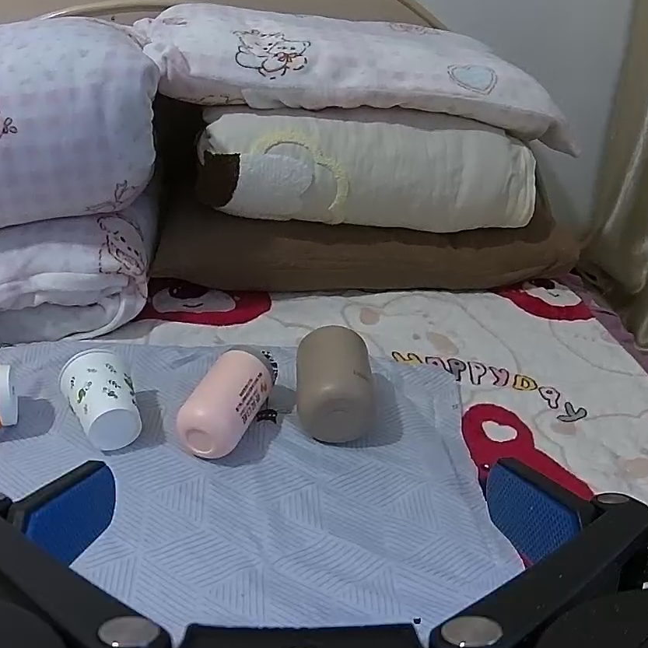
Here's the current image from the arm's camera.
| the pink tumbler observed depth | 53.1cm |
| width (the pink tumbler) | 6.1cm |
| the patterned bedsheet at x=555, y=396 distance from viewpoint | 69.2cm |
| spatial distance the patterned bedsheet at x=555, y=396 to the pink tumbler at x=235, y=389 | 42.1cm |
